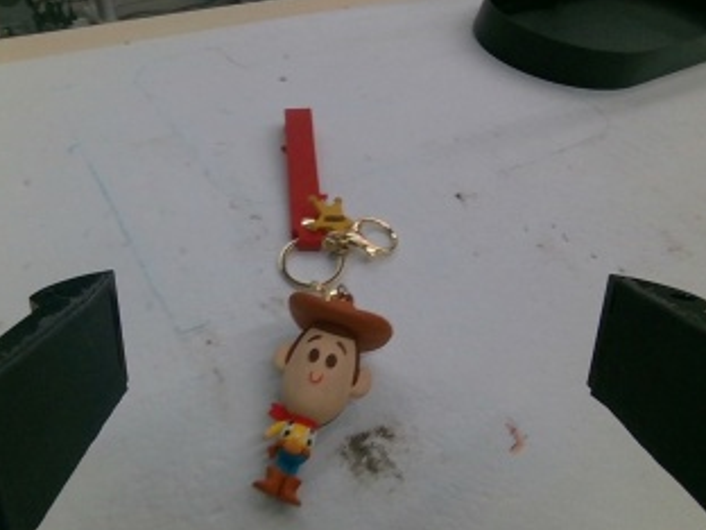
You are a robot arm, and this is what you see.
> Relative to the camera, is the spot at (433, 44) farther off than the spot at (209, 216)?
Yes
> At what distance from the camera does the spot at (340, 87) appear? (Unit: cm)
34.6
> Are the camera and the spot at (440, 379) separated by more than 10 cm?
Yes
